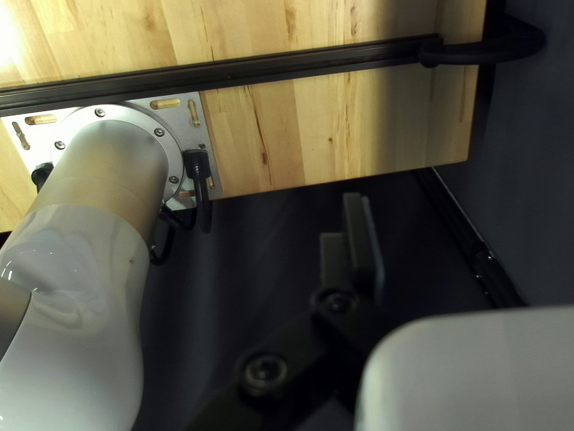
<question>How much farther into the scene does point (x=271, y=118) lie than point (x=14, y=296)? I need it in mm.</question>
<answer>about 230 mm</answer>
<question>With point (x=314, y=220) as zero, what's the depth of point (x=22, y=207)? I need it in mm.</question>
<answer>about -248 mm</answer>
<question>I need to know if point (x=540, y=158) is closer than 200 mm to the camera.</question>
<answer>no</answer>
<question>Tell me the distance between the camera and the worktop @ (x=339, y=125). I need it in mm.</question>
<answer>about 486 mm</answer>
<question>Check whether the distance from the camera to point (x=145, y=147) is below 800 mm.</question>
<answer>yes</answer>
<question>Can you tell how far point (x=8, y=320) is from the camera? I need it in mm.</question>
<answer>about 237 mm</answer>
